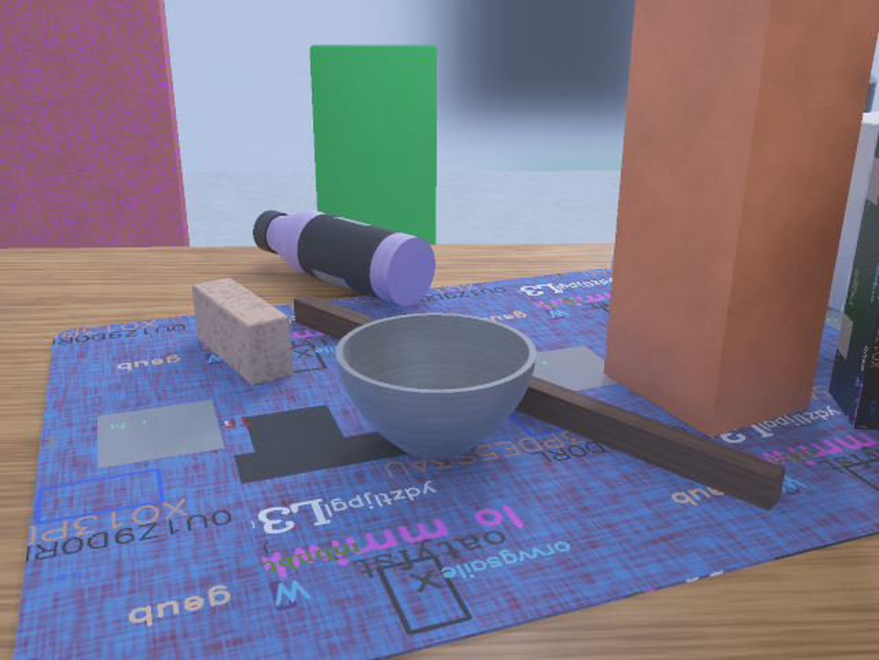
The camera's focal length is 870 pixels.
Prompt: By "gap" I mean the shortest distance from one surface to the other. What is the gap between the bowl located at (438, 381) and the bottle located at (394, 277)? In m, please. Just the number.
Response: 0.12

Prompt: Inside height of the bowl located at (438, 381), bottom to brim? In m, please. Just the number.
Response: 0.04

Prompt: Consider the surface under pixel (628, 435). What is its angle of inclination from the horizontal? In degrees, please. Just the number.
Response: 90

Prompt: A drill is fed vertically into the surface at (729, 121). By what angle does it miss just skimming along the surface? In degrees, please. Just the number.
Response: 0

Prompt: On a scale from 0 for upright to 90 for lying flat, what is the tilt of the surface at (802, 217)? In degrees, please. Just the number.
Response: 0

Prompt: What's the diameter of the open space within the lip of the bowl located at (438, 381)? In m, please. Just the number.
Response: 0.08

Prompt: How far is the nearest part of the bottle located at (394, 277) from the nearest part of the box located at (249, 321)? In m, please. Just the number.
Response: 0.08

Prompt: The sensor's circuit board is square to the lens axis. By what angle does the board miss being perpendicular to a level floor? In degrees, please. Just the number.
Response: 22

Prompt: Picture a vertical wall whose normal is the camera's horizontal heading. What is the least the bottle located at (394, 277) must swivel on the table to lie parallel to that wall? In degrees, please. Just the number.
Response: 42

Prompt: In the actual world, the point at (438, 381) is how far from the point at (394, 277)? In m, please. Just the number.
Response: 0.14

